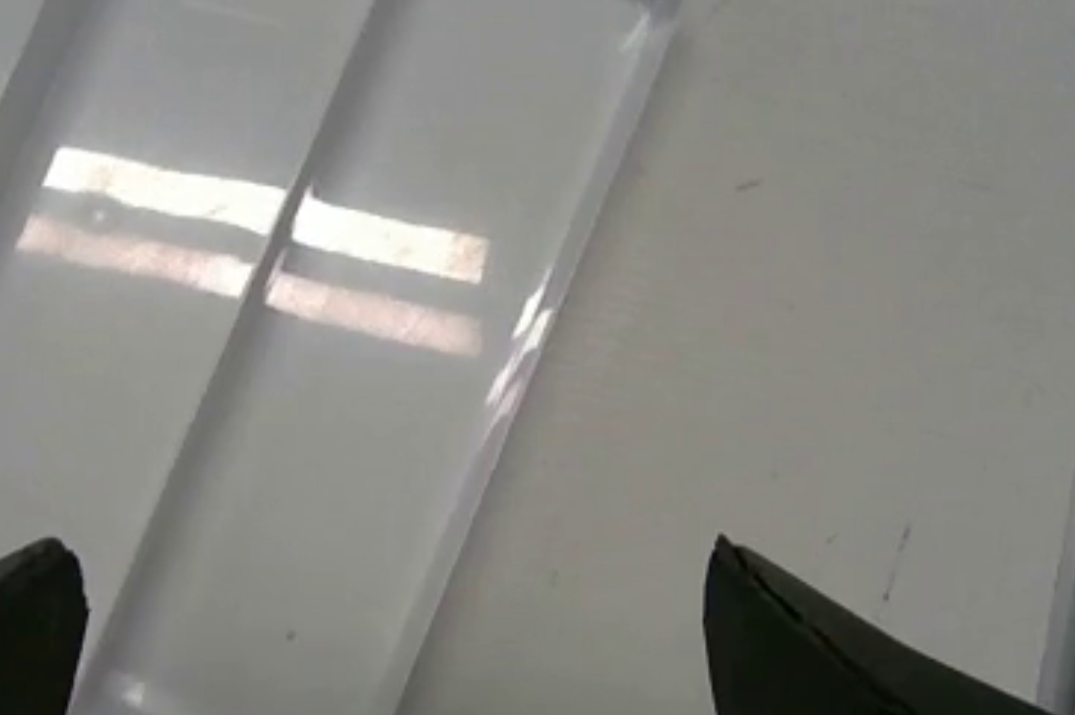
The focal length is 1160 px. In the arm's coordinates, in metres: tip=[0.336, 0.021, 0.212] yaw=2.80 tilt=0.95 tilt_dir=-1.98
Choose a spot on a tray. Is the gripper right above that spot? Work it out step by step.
Tray: pixel (75, 128)
Where the gripper would land: (358, 532)
Error right in the picture ≈ -0.083 m
Error up in the picture ≈ 0.118 m
Picture right, in the arm's axes = (cos(yaw), sin(yaw)) = (cos(2.80), sin(2.80)) = (-0.942, 0.335)
Picture up, in the arm's axes = (-sin(yaw), cos(yaw)) = (-0.335, -0.942)
Move = error right × picture right + error up × picture up = -0.083 × (-0.942, 0.335) + 0.118 × (-0.335, -0.942) = (0.039, -0.139) m
Goal = tip + move = (0.336, 0.021) + (0.039, -0.139) = (0.375, -0.118) m
Distance to move = √(0.039² + (-0.139)²) = 0.144 m
Lined up (within 0.02 m)? 0.144 ≥ 0.02, so no
